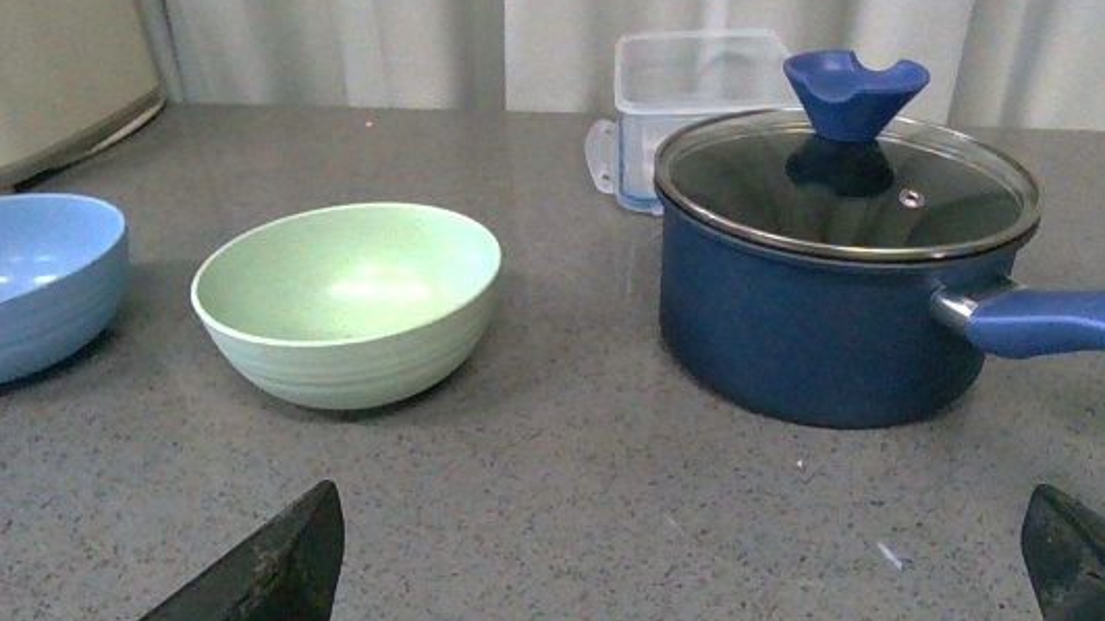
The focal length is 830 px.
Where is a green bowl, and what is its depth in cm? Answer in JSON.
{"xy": [341, 308], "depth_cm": 42.3}
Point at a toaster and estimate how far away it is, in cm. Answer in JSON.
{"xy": [46, 75], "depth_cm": 59.8}
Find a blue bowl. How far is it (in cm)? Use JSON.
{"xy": [28, 266], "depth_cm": 44.3}
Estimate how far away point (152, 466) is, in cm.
33.7
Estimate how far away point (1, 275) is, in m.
0.439
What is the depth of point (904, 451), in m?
0.343
